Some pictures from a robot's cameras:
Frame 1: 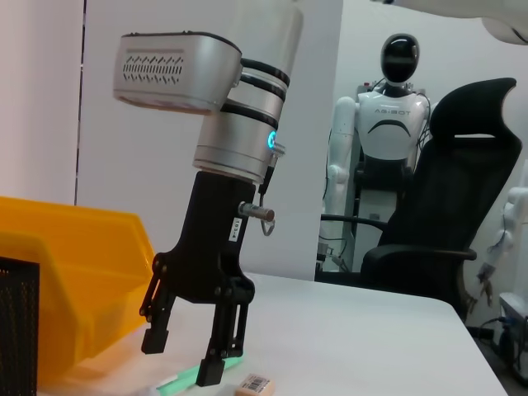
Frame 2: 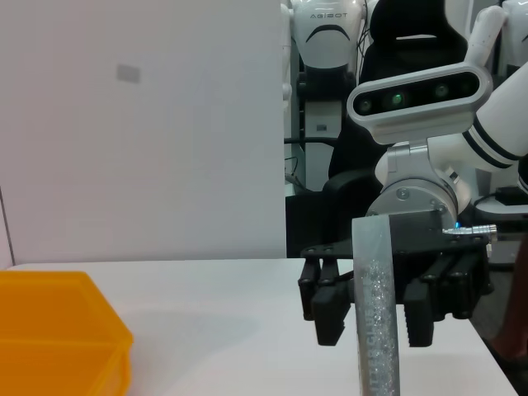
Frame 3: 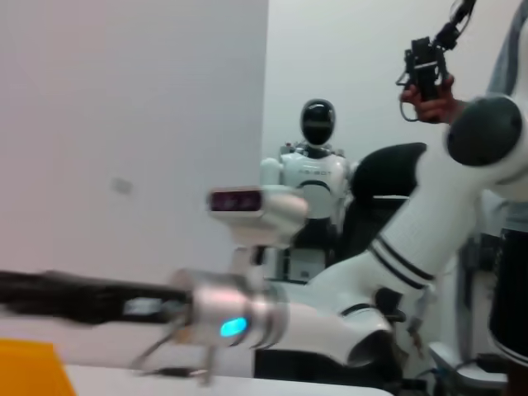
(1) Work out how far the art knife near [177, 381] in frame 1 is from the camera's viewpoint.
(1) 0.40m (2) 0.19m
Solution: (1) 0.40m
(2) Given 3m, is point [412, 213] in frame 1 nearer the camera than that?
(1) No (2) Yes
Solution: (2) Yes
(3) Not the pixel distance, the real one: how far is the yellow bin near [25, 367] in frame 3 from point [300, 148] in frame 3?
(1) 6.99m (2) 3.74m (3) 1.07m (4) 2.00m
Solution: (4) 2.00m
